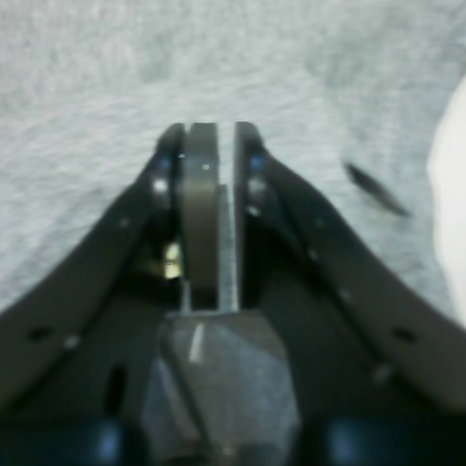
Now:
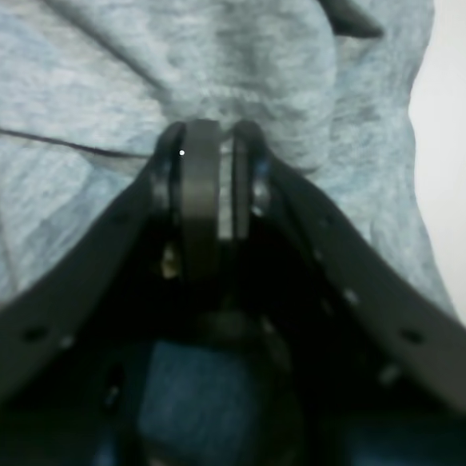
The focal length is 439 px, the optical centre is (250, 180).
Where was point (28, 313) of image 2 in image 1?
on the gripper
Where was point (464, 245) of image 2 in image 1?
out of view
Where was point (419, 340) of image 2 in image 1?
on the gripper
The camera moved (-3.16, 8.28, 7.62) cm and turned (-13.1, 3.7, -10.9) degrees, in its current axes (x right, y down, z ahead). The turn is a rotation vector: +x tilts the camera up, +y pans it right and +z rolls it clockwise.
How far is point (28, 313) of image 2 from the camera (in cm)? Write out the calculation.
In image 1: it moves with the camera, so can't triangulate
Depth ≈ 6.1 cm
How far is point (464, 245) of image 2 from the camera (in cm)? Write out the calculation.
In image 1: out of view, so can't triangulate
Depth ≈ 13.5 cm
